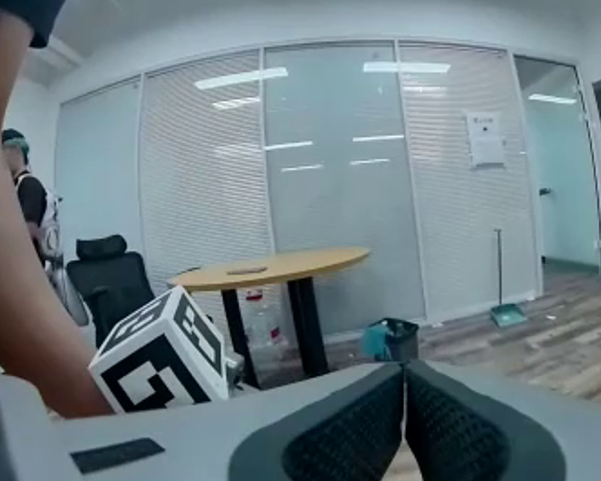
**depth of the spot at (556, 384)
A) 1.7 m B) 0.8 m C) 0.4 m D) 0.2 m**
B) 0.8 m

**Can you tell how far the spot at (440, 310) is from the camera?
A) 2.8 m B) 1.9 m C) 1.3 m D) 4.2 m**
B) 1.9 m

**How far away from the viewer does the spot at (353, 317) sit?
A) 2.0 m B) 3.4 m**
A) 2.0 m

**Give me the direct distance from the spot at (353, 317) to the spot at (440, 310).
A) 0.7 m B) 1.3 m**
A) 0.7 m

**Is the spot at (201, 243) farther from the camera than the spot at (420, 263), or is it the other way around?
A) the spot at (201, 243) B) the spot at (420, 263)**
A) the spot at (201, 243)

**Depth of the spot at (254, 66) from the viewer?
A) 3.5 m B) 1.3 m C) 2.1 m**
C) 2.1 m

